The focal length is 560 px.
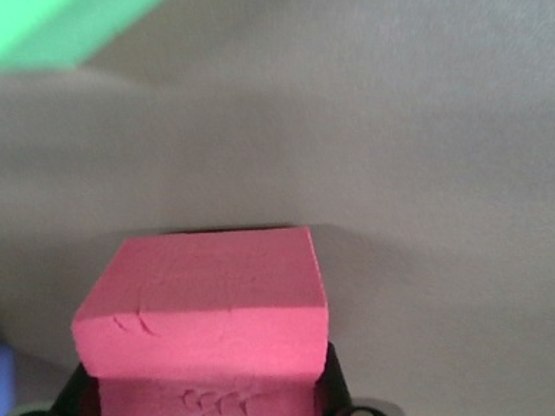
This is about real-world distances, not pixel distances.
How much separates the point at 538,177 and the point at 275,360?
117 millimetres

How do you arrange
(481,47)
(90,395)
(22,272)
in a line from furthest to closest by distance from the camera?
1. (22,272)
2. (481,47)
3. (90,395)

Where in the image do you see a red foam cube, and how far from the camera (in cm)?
[203, 358], 13.5 cm

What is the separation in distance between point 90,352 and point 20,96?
10.3 cm

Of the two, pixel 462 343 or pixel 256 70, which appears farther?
pixel 462 343

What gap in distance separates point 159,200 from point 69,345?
0.228 ft

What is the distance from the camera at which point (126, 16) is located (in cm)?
16.8

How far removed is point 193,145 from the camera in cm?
19.3

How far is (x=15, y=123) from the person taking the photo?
0.630ft

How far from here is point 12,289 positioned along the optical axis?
209mm

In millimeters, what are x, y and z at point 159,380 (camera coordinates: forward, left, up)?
(137, 29, -42)

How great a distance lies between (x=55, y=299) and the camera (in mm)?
210

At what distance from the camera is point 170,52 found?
0.606 ft

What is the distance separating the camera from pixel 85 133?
0.632ft

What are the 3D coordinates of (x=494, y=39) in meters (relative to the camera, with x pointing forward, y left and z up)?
(0.182, -0.071, 0.056)

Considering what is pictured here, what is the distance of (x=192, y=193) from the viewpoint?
198 mm

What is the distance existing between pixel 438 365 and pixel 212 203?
0.10 metres

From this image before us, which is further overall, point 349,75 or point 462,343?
point 462,343
